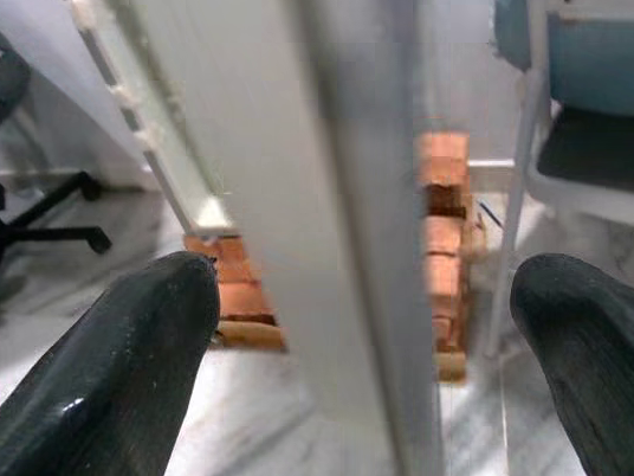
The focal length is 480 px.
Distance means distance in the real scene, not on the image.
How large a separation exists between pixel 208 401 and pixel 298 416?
18.3 centimetres

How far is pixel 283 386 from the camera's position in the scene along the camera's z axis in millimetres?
901

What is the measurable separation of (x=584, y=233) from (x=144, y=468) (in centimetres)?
108.1

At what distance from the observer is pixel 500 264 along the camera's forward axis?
2.458ft

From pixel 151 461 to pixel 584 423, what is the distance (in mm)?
70

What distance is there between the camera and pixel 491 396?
0.809 meters

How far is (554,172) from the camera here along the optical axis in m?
0.606

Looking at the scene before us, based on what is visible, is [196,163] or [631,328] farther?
[196,163]

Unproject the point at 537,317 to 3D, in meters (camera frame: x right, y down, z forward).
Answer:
(0.043, 0.015, 0.090)

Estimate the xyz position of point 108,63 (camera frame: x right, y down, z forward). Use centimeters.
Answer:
(-29.5, -24.6, 69.8)

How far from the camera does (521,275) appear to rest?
97mm

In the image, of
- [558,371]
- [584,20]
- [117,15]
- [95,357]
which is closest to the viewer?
[95,357]

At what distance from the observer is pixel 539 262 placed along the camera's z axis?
0.091 metres

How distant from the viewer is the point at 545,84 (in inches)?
24.21

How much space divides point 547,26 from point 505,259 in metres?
0.343

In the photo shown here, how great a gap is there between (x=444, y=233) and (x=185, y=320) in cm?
79.5

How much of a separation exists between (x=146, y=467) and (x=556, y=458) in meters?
0.819

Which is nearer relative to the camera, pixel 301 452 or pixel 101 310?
pixel 101 310

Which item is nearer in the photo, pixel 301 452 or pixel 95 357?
pixel 95 357

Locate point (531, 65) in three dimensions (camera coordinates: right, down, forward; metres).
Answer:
(0.273, -0.219, 0.601)

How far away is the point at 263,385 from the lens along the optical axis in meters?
0.913

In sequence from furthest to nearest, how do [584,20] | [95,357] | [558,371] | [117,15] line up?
[117,15], [584,20], [558,371], [95,357]

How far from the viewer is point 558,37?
545 millimetres
